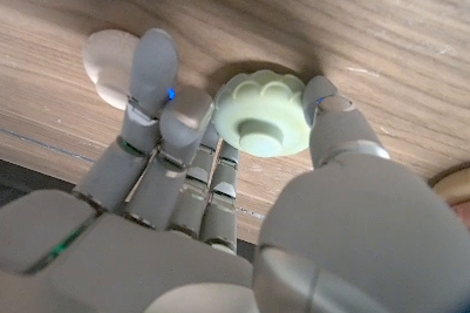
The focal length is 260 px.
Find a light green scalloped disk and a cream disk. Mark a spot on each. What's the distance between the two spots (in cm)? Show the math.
Light green scalloped disk: pixel (260, 115), depth ≈ 12.9 cm
Cream disk: pixel (106, 66), depth ≈ 14.6 cm
Gap across the image ≈ 8.7 cm
Depth gap = 14.6 − 12.9 = 1.7 cm
Total distance = √(gap across the image² + depth gap²) = √(8.7² + 1.7²) = 8.9 cm
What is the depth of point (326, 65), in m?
0.126
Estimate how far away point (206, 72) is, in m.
0.154
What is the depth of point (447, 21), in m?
0.095
